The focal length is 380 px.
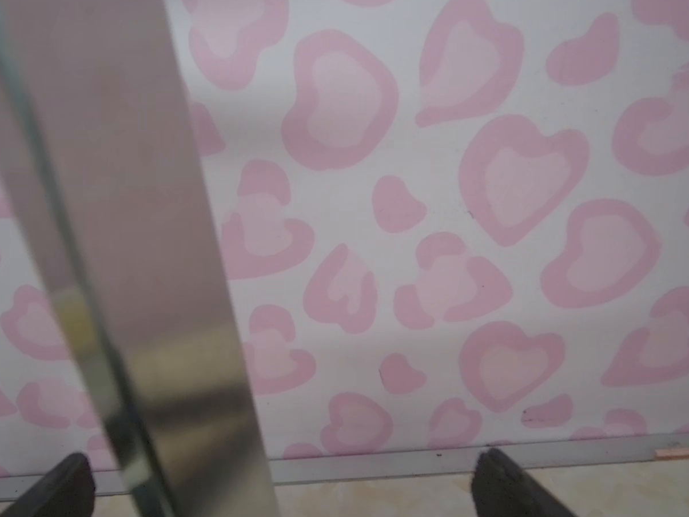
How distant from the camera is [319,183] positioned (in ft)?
0.806

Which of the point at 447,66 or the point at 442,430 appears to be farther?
the point at 442,430

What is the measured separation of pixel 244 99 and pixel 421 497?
0.271 metres

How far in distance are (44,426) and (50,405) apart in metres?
0.024

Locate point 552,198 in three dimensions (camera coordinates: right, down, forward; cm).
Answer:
(12.6, -3.5, 26.5)

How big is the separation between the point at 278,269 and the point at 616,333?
0.241m

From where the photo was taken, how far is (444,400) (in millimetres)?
315

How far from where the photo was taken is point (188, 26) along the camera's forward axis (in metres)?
0.206

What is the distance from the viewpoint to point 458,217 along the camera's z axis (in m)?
0.263

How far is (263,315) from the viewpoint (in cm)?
27.4

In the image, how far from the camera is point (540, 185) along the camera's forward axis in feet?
0.857

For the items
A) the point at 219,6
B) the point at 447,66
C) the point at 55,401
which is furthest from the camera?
the point at 55,401

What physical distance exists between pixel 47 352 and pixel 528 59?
37.7cm

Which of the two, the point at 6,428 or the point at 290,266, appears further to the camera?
the point at 6,428

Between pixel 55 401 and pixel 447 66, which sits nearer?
pixel 447 66

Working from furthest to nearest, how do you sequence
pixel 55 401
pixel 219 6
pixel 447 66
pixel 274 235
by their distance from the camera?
pixel 55 401
pixel 274 235
pixel 447 66
pixel 219 6

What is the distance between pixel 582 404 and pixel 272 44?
32.9 cm

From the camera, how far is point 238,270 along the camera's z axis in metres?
0.260

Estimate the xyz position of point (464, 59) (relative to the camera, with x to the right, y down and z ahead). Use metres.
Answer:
(0.065, -0.105, 0.230)

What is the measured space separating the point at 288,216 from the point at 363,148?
0.062 meters

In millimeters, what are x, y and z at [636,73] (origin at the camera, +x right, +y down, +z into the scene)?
(159, -97, 244)

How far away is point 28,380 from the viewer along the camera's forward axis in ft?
0.897
